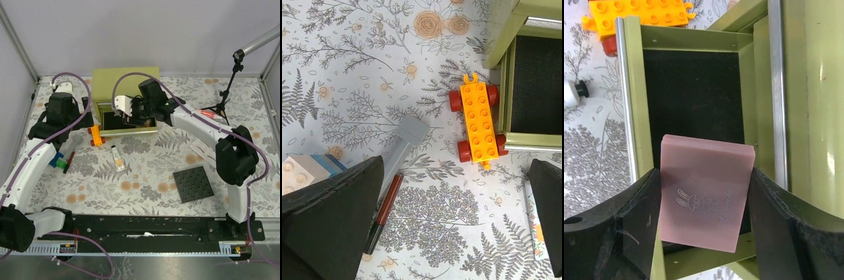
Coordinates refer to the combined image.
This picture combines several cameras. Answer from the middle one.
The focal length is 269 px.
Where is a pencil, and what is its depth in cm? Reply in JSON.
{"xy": [383, 211], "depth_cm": 32.8}
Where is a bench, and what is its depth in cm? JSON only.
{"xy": [349, 55], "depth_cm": 35.0}
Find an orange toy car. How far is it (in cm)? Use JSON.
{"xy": [479, 123], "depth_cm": 32.5}
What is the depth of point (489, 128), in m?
0.322
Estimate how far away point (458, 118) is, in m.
0.353
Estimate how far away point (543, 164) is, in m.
0.132
